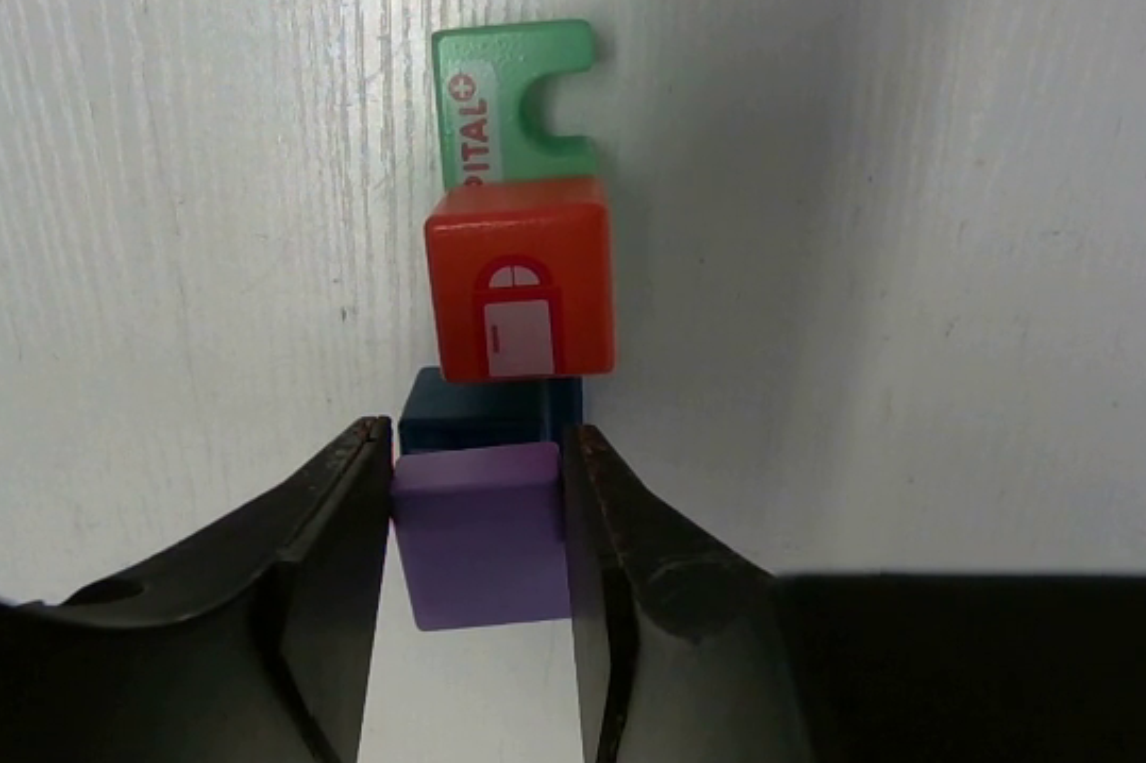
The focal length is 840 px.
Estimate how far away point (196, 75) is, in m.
0.19
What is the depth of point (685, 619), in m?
0.06
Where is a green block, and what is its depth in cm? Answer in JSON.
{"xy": [487, 69], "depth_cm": 15.4}
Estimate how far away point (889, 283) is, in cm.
19.4
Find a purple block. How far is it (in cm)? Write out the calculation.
Location: (477, 511)
Edge pixels: (472, 448), (488, 624)
Size in the image = √((488 − 472)² + (624 − 448)²) = 177 px
Physical size ≈ 3.3 cm
Depth = focal length × physical size / size in the image = 840 × 3.3 / 177 = 15.7 cm
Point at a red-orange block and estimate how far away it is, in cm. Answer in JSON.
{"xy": [519, 264], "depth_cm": 13.6}
